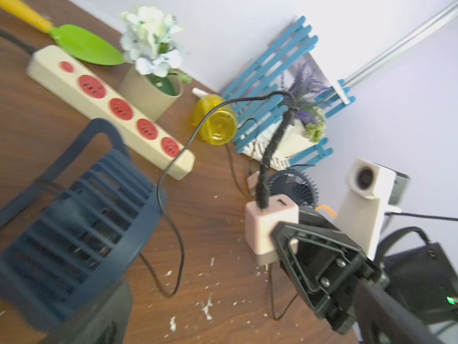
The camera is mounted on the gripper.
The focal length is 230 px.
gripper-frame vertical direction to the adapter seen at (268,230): down
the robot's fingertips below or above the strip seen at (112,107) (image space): below
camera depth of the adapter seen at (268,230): 20 centimetres
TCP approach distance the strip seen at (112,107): 28 centimetres
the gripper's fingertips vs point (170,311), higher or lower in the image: higher
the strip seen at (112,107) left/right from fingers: left: 20 centimetres
